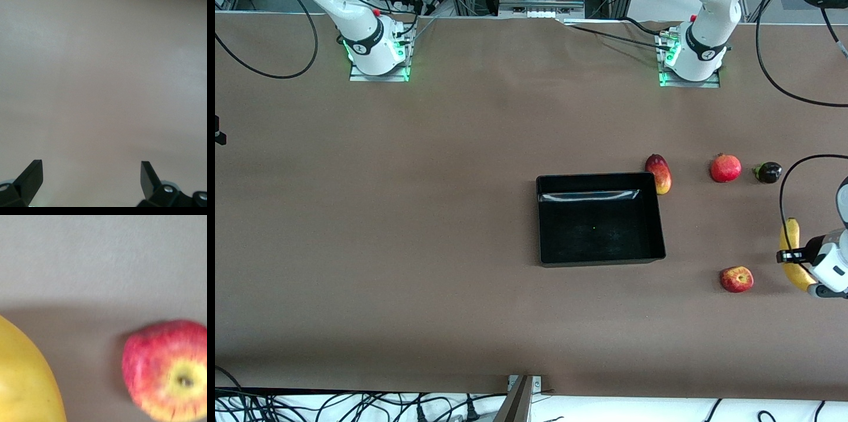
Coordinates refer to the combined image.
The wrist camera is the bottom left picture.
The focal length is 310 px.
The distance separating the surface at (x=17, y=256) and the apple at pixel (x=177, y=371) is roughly 14.1 cm.
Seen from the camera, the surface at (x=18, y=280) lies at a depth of 23.6 cm.
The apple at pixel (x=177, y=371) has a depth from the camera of 19.6 cm.
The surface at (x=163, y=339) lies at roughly 19.8 cm from the camera.
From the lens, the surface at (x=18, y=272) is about 23.5 cm away.
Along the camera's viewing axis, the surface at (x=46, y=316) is 24.2 cm out.
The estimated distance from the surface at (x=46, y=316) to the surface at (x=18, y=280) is 3.4 cm.
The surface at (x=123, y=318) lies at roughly 25.0 cm from the camera.
